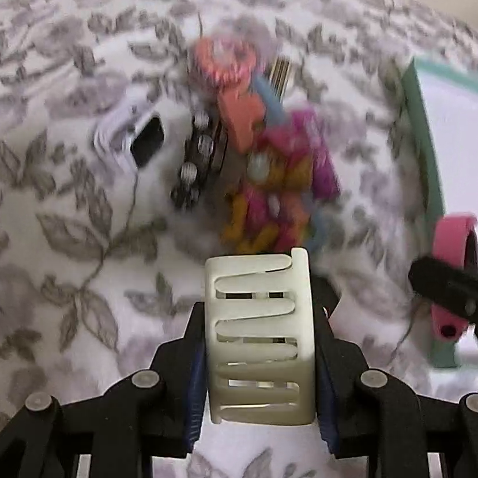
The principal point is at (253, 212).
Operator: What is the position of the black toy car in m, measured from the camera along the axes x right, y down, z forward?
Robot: (-0.032, -0.050, 0.230)
